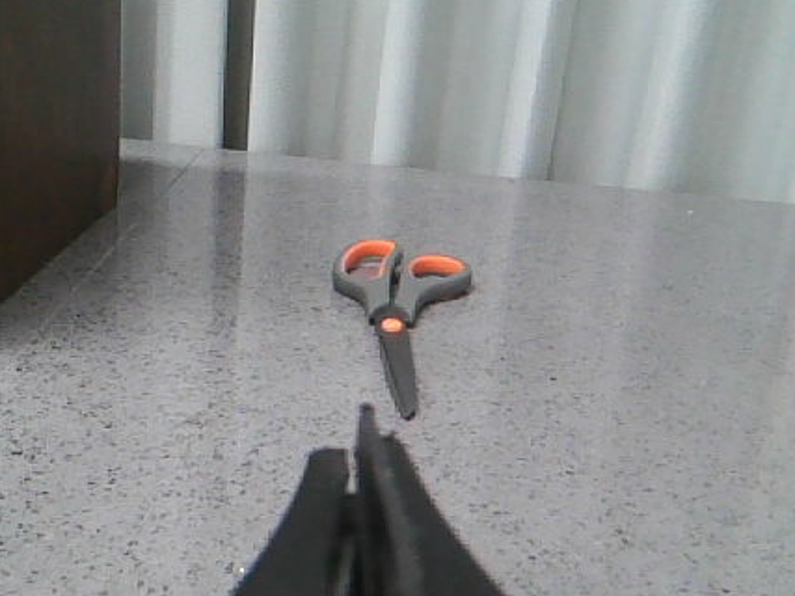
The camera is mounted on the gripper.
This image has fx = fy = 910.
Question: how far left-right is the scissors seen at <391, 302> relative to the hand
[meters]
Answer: 0.019 meters right.

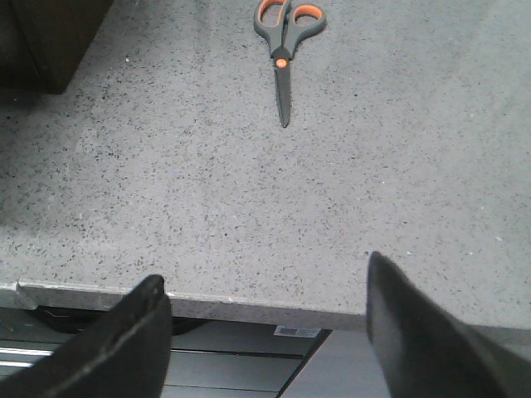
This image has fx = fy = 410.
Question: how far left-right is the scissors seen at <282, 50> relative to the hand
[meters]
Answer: 0.014 meters right.

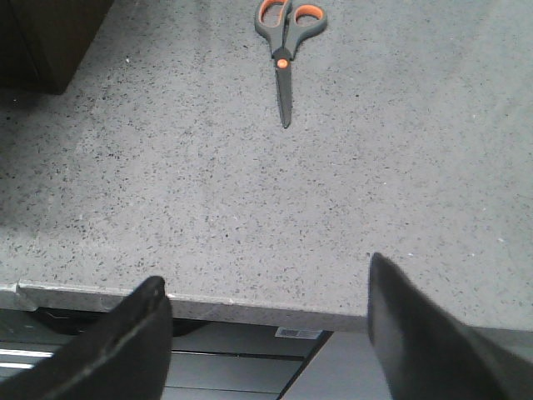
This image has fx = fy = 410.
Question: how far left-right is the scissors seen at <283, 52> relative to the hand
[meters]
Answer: 0.014 meters right.

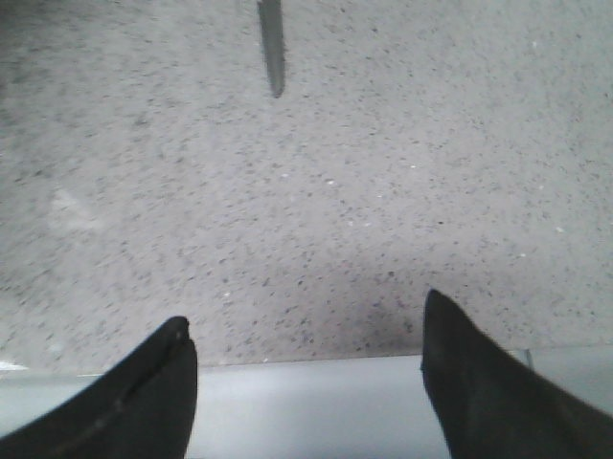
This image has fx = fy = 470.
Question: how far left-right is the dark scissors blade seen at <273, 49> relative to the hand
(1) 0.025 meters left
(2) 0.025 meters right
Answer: 1

